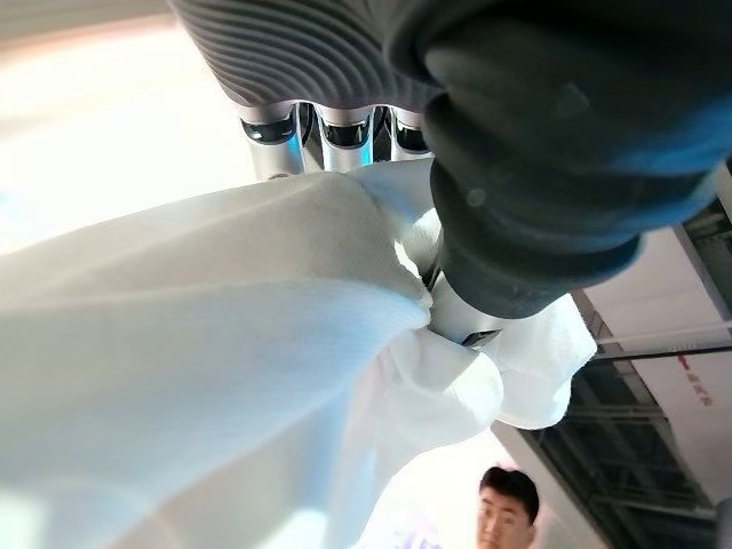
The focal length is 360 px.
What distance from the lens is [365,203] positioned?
9.2 centimetres

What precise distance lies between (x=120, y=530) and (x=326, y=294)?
0.07 meters

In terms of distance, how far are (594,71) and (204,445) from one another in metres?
0.09

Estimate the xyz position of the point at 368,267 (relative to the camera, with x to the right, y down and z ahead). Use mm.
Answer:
(-2, -7, 85)

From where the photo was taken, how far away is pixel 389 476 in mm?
111

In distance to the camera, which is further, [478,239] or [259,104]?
[259,104]

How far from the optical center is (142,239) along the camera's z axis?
0.272 ft

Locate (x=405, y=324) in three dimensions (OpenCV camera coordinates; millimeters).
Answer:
(7, 8, 92)

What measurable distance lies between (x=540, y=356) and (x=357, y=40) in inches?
3.80

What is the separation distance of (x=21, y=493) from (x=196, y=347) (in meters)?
0.04

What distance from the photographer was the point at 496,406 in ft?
0.32

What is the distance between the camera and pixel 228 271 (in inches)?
3.10

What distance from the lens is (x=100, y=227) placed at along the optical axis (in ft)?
0.28

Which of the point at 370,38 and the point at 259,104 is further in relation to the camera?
the point at 259,104

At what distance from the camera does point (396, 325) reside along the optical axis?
9.0 cm

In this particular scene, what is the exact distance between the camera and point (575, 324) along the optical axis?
0.380 ft

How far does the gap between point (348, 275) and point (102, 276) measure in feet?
0.17

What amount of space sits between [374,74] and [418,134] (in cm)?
4.2

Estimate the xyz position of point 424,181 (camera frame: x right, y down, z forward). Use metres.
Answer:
(0.013, -0.032, 0.101)

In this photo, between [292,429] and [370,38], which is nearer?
[370,38]

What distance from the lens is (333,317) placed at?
3.23 inches
